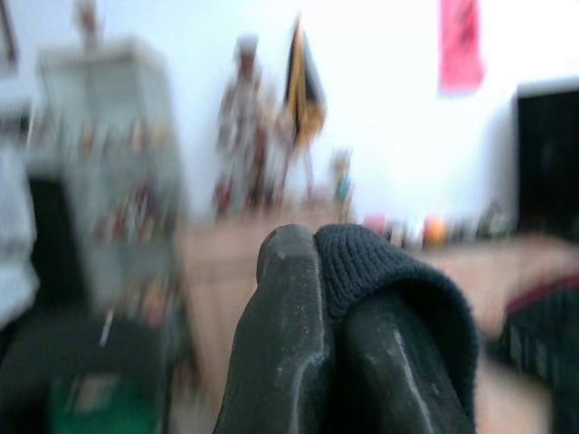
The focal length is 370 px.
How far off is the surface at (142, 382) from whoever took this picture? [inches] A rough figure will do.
Looks like 32 in.

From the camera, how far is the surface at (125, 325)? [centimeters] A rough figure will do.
About 85 cm.

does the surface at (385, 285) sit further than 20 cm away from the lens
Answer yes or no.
No

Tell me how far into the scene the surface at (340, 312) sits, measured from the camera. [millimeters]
Roughly 62 mm.

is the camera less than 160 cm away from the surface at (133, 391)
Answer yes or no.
Yes

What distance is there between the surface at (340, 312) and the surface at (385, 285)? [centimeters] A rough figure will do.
Best guess: 1 cm.

